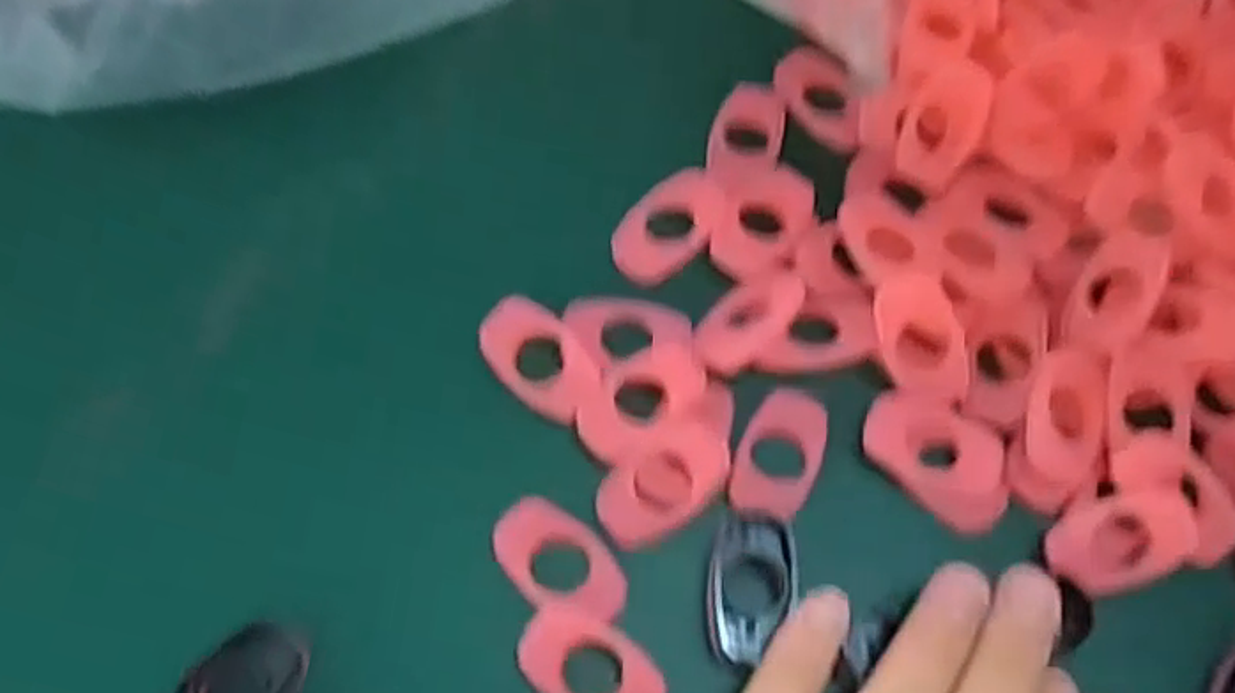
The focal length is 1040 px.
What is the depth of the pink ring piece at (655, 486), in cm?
23.8
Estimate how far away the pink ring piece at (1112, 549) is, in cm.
23.5
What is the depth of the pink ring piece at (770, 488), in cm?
24.6
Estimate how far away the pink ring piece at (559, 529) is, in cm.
22.9
